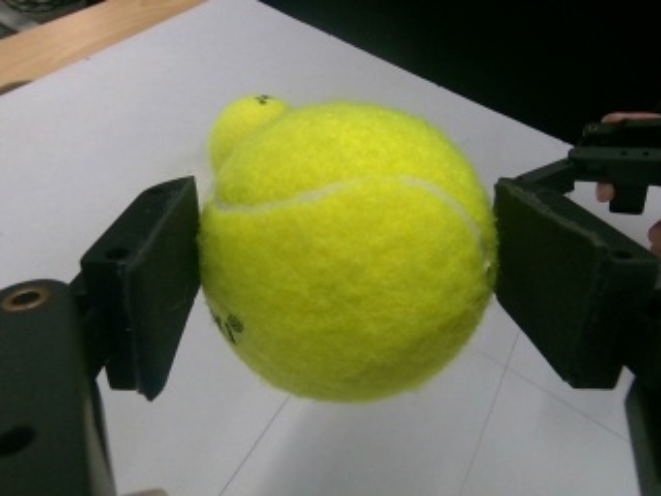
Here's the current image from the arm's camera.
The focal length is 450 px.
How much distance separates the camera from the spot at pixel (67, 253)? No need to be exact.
That's 10 inches.
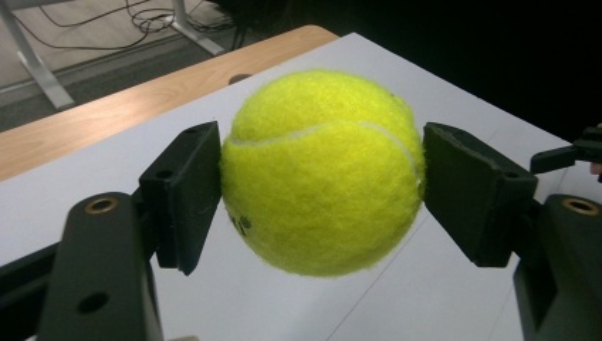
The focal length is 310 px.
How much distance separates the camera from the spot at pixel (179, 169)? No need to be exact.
That's 3 inches.
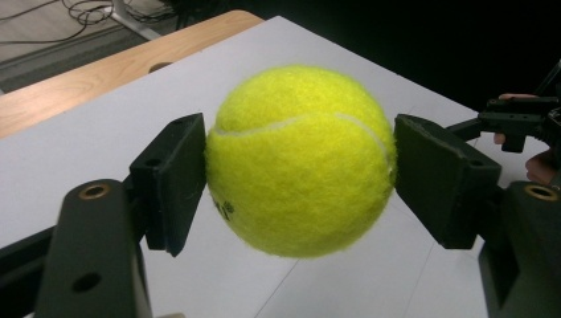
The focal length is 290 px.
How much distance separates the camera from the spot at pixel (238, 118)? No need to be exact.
That's 3 inches.
